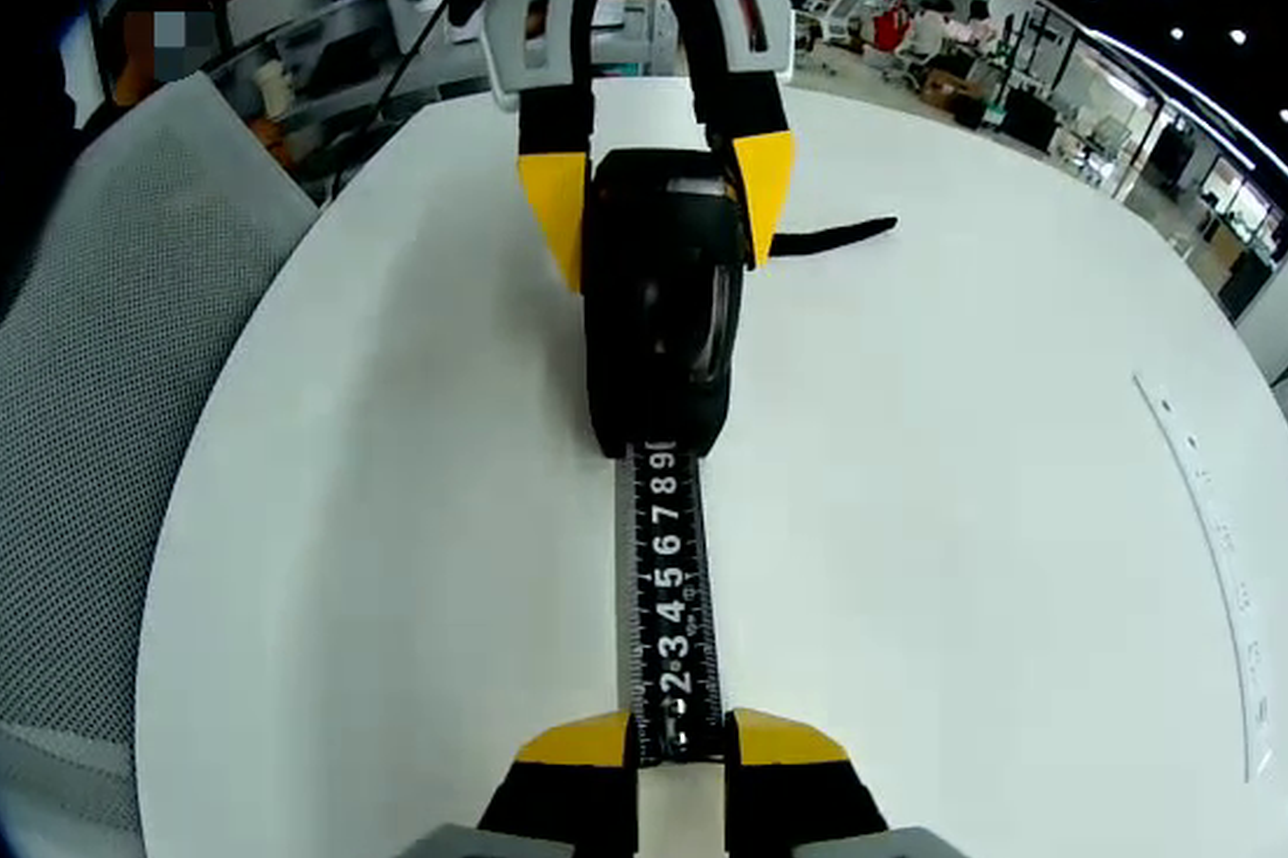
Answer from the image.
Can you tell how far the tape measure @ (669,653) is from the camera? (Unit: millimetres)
Roughly 121 millimeters

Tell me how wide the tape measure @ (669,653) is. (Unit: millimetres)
Roughly 22 millimeters

